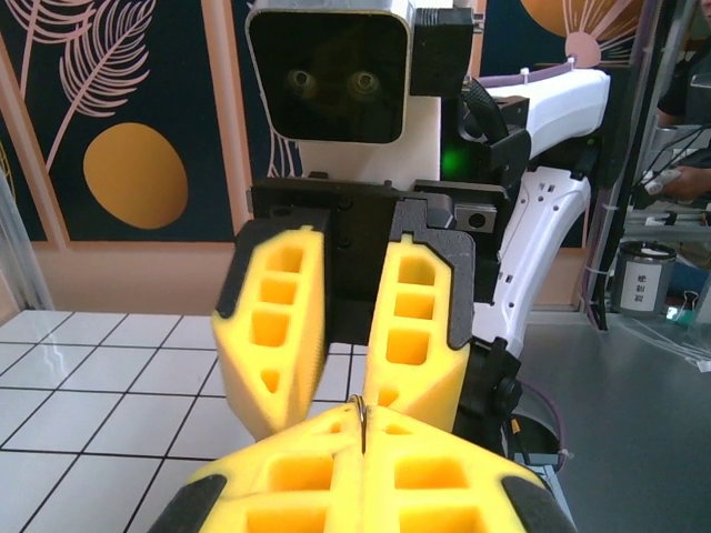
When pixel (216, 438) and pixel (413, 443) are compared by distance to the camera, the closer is pixel (413, 443).
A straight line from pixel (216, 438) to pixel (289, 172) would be 41.1 centimetres long.
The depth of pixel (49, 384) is 60.6 centimetres.
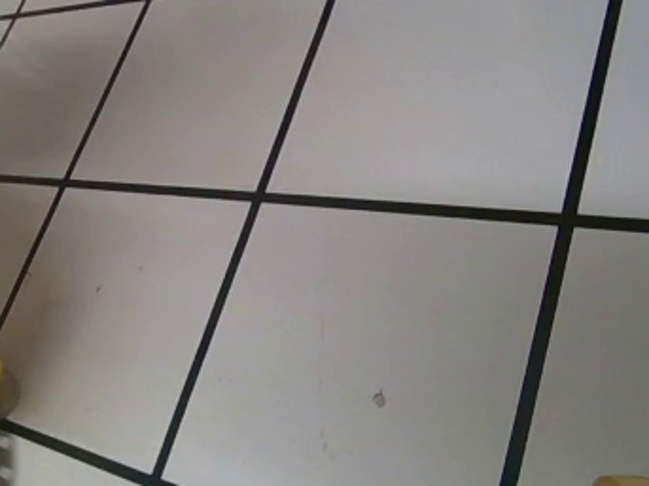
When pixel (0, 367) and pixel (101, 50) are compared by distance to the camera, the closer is pixel (0, 367).
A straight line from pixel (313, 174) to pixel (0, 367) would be 12.6 centimetres long.
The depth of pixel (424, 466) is 19.4 centimetres.
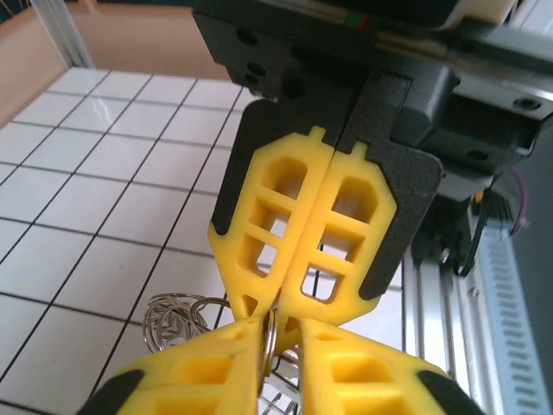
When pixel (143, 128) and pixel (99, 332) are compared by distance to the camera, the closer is pixel (99, 332).
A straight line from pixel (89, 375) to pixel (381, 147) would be 38.8 centimetres long.
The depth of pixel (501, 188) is 48.4 centimetres.
